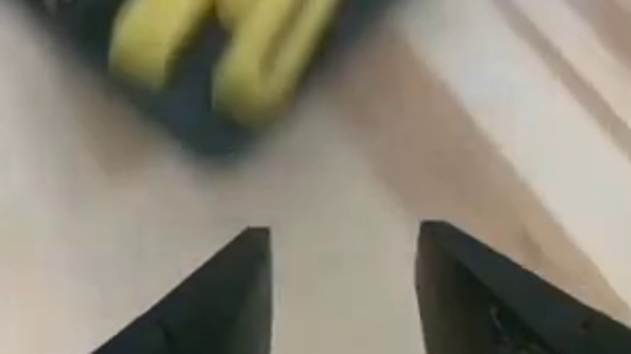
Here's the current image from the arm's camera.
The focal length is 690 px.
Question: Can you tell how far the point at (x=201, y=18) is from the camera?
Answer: 0.230 meters

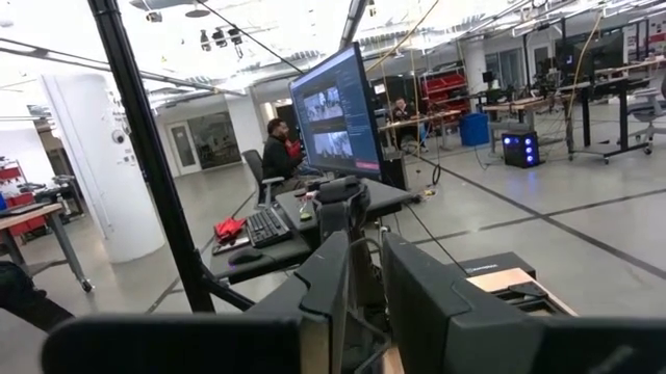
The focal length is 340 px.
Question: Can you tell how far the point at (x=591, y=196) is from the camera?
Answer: 3.485 meters

